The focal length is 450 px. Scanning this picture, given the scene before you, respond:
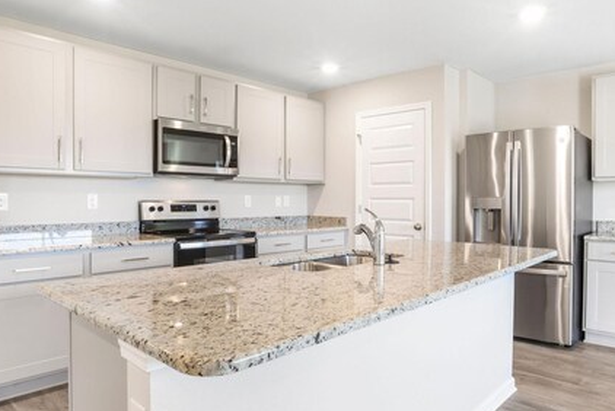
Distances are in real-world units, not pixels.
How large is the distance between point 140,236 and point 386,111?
2470 millimetres

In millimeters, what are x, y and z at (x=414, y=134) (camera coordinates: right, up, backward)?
(998, 653, -4152)

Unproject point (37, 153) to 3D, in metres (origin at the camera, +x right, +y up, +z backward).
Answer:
(-1.69, 0.33, -2.96)

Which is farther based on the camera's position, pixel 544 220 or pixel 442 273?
pixel 544 220

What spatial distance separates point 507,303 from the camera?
2.60 meters

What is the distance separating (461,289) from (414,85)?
2990 millimetres

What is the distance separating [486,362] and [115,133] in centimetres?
284

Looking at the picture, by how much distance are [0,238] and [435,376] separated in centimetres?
280

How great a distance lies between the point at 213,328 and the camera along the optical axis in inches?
41.0

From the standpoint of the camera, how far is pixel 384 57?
3.82 m

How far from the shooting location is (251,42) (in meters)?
3.53

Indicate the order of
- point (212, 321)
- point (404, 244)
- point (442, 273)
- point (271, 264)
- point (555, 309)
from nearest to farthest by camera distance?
1. point (212, 321)
2. point (442, 273)
3. point (271, 264)
4. point (404, 244)
5. point (555, 309)

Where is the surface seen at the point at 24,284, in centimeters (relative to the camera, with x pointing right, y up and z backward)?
(-159, -45, -266)

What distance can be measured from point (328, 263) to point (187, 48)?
90.8 inches

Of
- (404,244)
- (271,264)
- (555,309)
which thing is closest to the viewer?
(271,264)

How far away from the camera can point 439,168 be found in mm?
3980

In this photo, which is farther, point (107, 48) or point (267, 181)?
point (267, 181)

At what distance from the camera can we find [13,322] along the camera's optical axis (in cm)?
265

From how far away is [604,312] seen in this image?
3.52 meters

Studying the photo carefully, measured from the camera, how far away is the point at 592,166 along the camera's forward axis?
3830mm

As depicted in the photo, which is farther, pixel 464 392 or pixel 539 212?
pixel 539 212

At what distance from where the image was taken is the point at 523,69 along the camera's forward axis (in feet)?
13.4

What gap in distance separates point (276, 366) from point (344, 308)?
270mm
